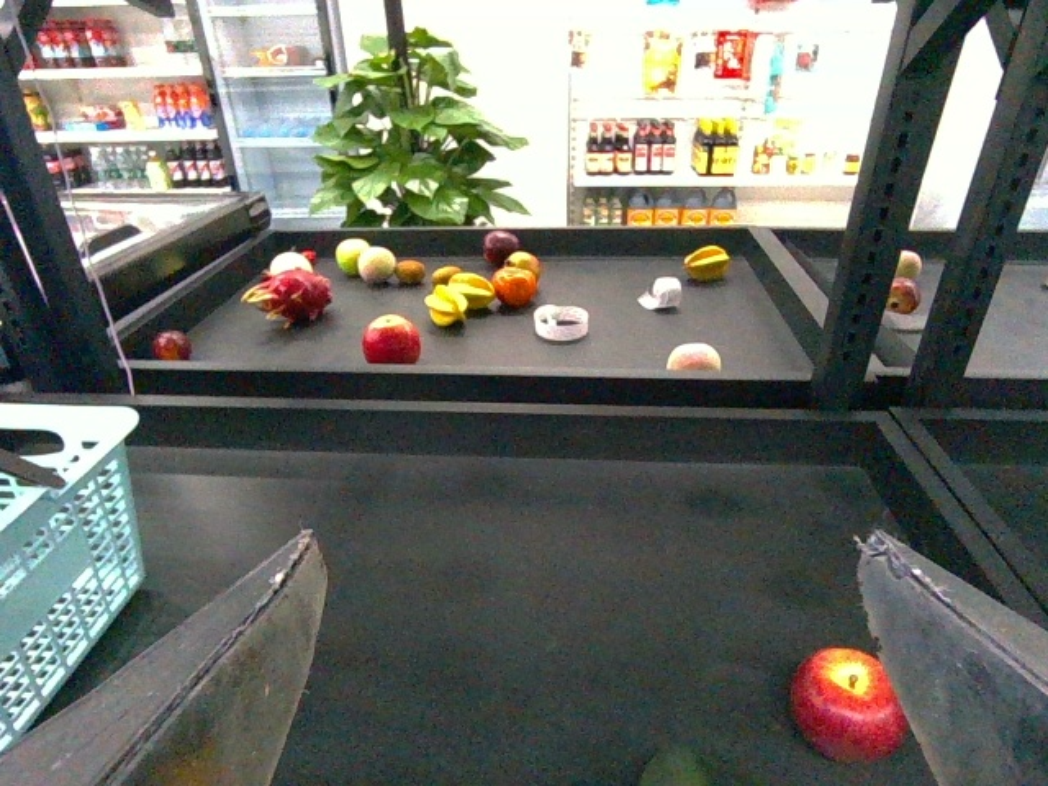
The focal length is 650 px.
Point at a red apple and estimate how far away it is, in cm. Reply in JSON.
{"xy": [390, 339], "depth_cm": 104.8}
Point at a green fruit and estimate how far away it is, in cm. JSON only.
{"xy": [347, 254], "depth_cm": 145.0}
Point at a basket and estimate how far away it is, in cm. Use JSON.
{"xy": [71, 552], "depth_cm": 55.4}
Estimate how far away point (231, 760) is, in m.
0.075
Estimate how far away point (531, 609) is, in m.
0.649
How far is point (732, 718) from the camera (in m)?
0.543
